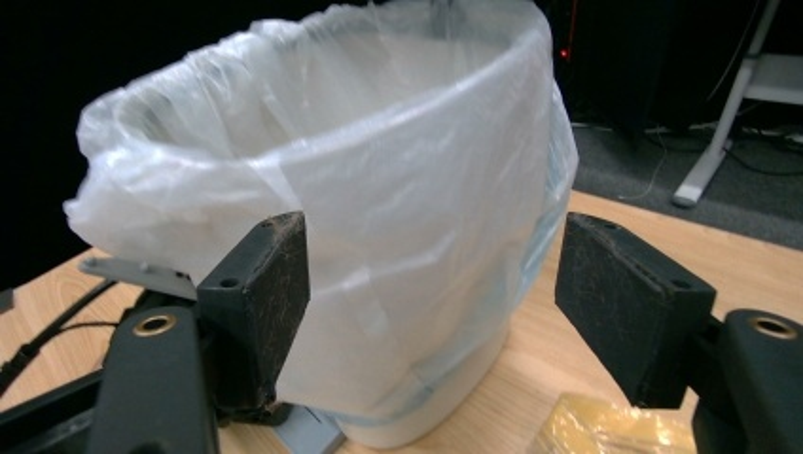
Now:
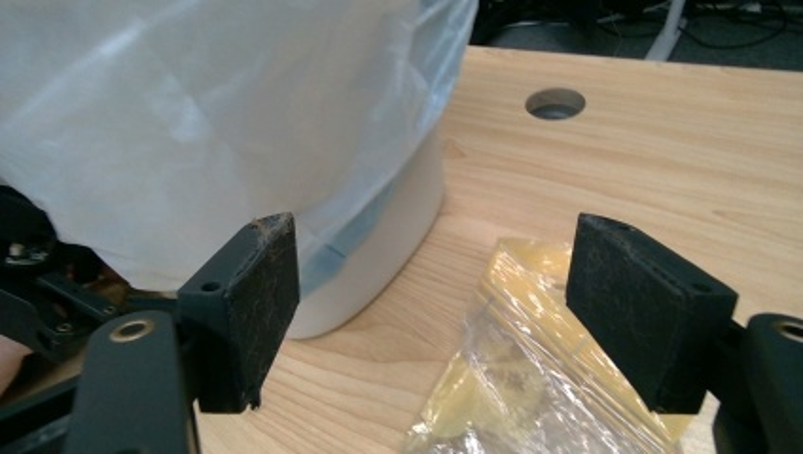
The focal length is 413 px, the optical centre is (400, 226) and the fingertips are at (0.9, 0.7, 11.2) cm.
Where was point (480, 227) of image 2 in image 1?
[538, 366]
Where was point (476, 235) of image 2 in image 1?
[534, 373]
